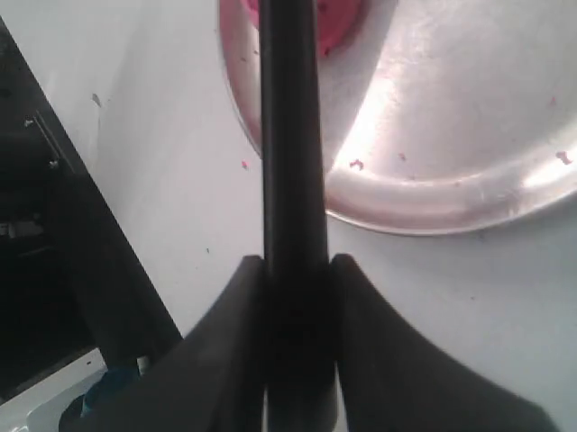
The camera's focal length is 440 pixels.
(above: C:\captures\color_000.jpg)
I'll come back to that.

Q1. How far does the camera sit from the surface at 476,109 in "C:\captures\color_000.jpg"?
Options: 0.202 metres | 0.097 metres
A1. 0.202 metres

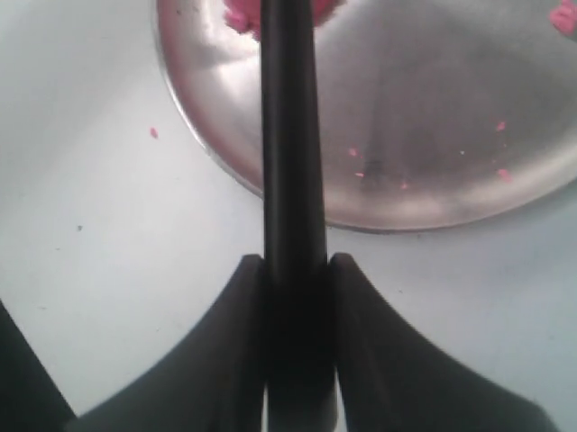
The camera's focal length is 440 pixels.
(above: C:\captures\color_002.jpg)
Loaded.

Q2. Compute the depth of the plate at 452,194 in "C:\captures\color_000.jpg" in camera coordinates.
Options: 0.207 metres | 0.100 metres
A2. 0.207 metres

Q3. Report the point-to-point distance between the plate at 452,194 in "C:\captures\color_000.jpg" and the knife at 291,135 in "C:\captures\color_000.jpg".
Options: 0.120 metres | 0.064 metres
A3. 0.120 metres

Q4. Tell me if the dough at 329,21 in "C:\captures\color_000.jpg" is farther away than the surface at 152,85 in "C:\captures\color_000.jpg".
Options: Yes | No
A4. No

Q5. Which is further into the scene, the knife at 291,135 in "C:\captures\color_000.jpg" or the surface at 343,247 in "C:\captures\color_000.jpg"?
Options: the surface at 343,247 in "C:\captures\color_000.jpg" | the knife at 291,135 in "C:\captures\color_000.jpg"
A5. the surface at 343,247 in "C:\captures\color_000.jpg"

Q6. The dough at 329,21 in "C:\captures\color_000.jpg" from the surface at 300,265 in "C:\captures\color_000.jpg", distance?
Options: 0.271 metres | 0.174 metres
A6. 0.174 metres

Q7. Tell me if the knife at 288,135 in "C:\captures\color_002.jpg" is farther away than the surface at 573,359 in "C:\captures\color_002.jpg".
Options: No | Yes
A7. No

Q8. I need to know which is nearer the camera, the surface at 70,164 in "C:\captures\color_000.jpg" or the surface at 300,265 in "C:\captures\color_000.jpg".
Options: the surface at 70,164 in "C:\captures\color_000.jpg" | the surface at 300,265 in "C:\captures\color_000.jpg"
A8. the surface at 300,265 in "C:\captures\color_000.jpg"

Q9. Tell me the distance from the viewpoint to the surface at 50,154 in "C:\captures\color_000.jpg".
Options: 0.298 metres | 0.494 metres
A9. 0.494 metres

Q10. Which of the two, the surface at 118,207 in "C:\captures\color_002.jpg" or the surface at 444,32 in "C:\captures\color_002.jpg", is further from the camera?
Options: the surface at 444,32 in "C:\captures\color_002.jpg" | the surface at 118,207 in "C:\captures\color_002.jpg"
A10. the surface at 118,207 in "C:\captures\color_002.jpg"

